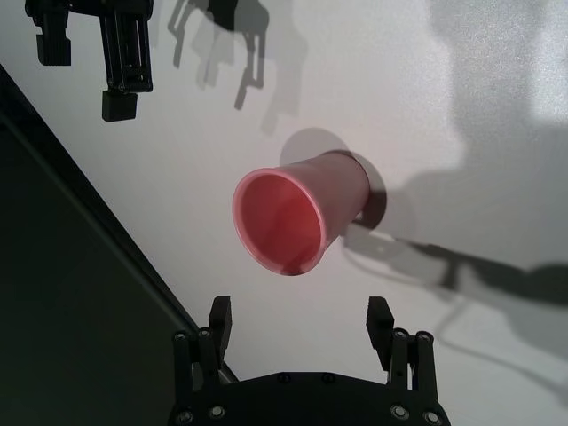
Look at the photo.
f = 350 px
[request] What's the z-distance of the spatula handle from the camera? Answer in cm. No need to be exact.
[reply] The camera can't see the spatula handle from here.
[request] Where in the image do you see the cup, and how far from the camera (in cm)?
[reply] [297, 216], 26 centimetres
